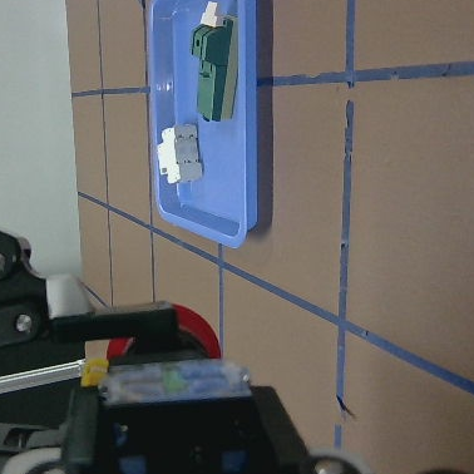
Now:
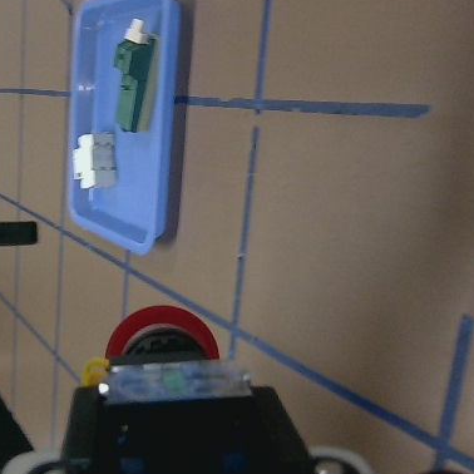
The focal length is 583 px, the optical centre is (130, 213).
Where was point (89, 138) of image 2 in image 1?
[172, 131]
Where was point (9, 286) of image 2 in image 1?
[105, 288]
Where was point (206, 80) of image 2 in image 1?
[290, 58]
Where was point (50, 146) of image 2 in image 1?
[134, 144]
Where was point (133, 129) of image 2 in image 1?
[216, 118]
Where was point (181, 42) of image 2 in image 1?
[260, 20]
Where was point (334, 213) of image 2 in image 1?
[448, 188]
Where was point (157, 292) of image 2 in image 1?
[254, 287]
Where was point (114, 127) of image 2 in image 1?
[197, 117]
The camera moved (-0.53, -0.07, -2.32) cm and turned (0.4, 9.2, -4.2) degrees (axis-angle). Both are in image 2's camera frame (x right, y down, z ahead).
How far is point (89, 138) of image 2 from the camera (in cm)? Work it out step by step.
Same point in image 1: (172, 131)
Lens distortion: small
Without the rotation = (172, 131) rotated by (-0.4, -9.2, 4.2) degrees = (84, 135)
Disparity in x = 84 - 89 = -5 px, too small to triangulate
Estimated depth: about 82.4 cm
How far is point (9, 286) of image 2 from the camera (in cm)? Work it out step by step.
Same point in image 1: (105, 288)
Lens distortion: small
Without the rotation = (105, 288) rotated by (-0.4, -9.2, 4.2) degrees = (4, 288)
Disparity in x = 4 - 9 = -5 px, too small to triangulate
Estimated depth: about 125.8 cm
